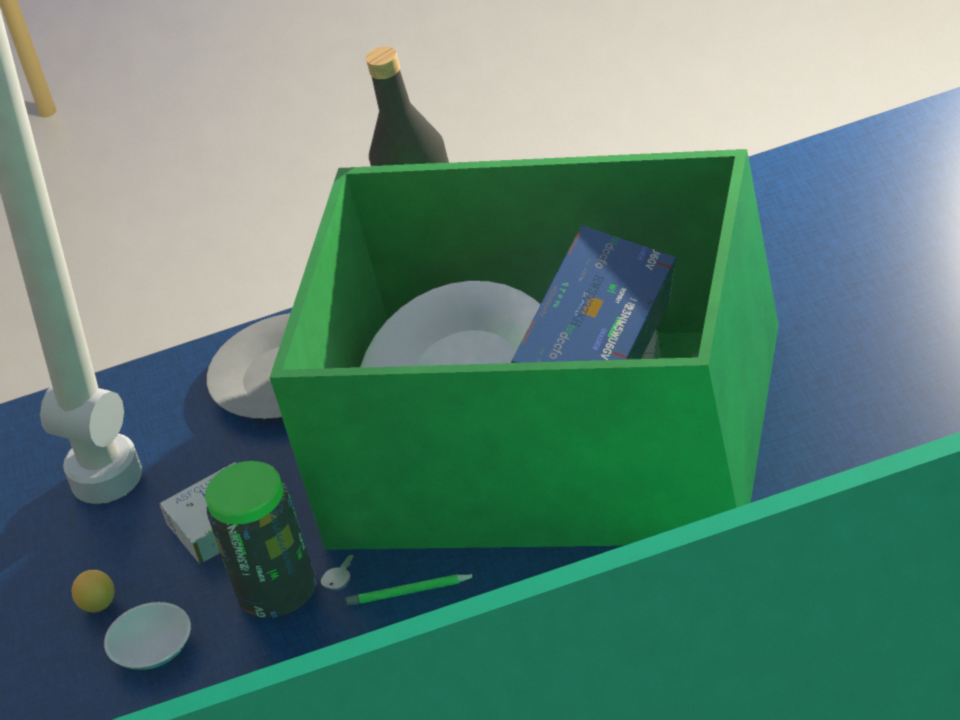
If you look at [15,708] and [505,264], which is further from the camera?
[505,264]

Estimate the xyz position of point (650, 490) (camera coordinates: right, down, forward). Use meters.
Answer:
(0.154, 0.118, 2.822)

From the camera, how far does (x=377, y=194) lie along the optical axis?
9.930 feet

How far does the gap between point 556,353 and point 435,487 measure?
0.167 m

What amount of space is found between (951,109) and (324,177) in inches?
59.72

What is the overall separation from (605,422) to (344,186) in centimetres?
40.4

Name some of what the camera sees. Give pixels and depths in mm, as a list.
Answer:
- jar [259,539]: 2824 mm
- key [337,576]: 2916 mm

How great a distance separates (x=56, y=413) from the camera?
3.010m

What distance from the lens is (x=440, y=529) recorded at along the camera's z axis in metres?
2.905

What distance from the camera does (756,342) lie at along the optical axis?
294.1 centimetres

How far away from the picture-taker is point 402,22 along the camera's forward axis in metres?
4.862

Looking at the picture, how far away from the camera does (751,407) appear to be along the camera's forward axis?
290.6 cm

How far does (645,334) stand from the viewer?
113.95 inches

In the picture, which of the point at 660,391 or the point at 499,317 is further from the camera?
the point at 499,317

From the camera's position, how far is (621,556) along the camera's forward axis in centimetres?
243.7

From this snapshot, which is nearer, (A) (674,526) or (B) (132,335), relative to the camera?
(A) (674,526)

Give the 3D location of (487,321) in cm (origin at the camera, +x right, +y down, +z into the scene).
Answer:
(0.7, -3.7, 298.2)

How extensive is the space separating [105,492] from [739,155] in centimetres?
69.8
